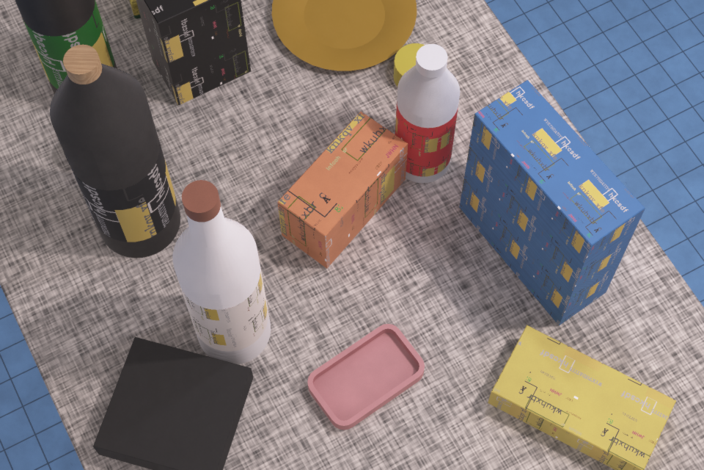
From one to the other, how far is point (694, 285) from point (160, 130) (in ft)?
3.46

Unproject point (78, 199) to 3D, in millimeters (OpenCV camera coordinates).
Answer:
(-297, -39, 1340)

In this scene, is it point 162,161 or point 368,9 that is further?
point 368,9

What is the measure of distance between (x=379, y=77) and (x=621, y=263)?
34.3 cm

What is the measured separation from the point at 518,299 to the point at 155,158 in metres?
0.40

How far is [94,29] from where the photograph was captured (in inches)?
50.42

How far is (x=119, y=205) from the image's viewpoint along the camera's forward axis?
1199 mm

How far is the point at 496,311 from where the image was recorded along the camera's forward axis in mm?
1281

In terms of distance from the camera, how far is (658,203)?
6.955ft

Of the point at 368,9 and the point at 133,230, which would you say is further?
the point at 368,9

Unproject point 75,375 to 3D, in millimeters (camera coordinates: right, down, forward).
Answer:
(-281, 143, 1254)

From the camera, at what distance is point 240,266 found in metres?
1.08

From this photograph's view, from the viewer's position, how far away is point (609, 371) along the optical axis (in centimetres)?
121.3

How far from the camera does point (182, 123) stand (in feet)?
4.53

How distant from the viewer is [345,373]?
49.21 inches

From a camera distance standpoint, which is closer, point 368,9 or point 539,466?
point 539,466

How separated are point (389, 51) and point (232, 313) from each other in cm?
41.6

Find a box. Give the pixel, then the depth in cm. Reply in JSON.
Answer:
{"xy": [343, 189], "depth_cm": 125.2}
